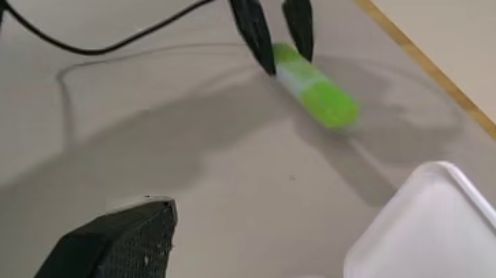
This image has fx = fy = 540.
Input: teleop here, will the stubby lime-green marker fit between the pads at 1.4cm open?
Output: no
